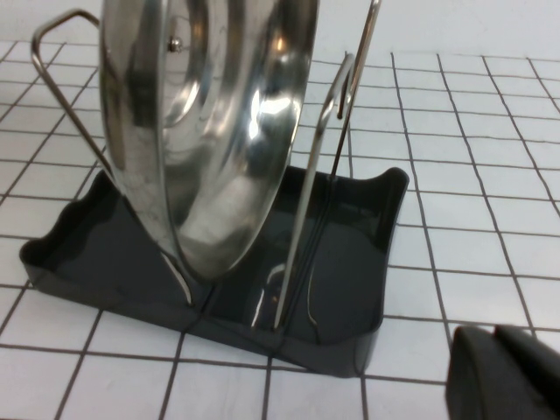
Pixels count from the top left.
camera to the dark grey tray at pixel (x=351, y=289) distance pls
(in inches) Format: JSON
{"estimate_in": 12.8}
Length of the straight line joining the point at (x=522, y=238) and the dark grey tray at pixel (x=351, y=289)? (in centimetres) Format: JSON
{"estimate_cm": 13.8}
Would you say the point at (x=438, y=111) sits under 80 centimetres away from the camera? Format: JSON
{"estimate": true}
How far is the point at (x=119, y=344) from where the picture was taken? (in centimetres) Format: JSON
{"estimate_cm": 29.1}
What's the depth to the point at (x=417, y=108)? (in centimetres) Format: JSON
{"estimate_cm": 49.3}
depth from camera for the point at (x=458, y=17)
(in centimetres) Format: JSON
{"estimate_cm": 54.2}
